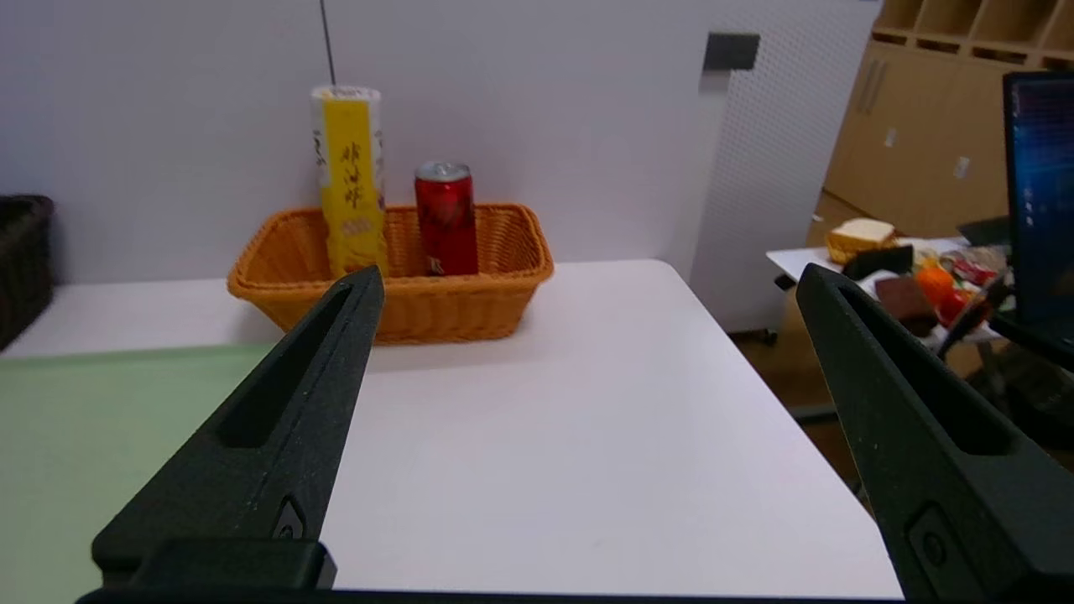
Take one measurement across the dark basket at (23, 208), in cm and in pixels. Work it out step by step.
Real size: about 13.4 cm
Edge pixels: (26, 195), (26, 327)
Size in pixels = 327 - 195 = 132 px
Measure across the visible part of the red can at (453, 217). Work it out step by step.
Real size: about 5.2 cm
Edge pixels: (420, 220), (474, 216)
Size in pixels = sqrt((474 - 420)^2 + (220 - 216)^2) = 54 px
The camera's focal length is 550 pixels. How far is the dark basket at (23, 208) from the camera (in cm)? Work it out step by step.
Distance = focal length * real size / size in pixels = 550 * 13.4 / 132 = 55.8 cm
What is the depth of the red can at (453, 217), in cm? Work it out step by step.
Distance = focal length * real size / size in pixels = 550 * 5.2 / 54 = 53.0 cm
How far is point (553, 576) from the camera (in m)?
0.337
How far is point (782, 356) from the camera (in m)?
1.470
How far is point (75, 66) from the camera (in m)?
0.514
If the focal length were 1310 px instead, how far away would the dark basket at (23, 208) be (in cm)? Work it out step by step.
Distance = focal length * real size / size in pixels = 1310 * 13.4 / 132 = 133.0 cm
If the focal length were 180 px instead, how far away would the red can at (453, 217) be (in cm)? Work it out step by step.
Distance = focal length * real size / size in pixels = 180 * 5.2 / 54 = 17.3 cm
